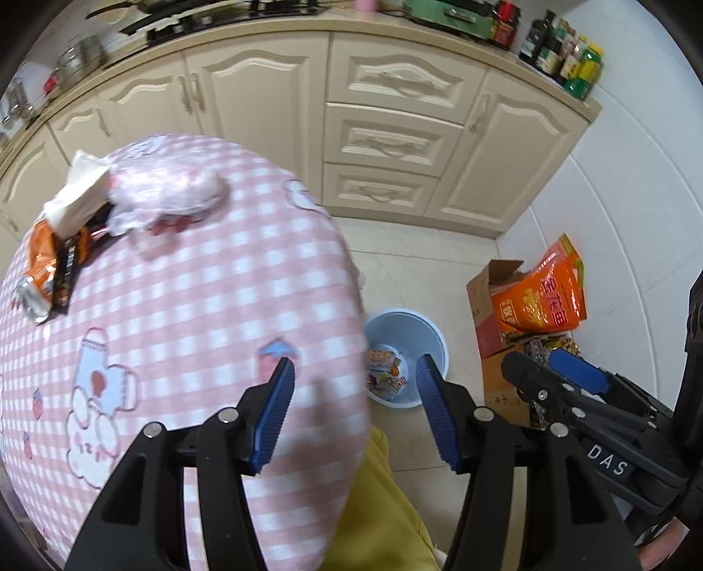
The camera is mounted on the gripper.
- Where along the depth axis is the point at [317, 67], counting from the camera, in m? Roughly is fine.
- ~0.50 meters
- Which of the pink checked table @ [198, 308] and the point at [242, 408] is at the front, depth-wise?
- the point at [242, 408]
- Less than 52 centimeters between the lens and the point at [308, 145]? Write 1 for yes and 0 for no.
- 0
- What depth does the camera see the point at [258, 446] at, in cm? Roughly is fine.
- ~7 centimeters
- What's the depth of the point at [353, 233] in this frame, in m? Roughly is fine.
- ~1.07 meters
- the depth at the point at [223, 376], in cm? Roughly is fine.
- ~15 centimeters
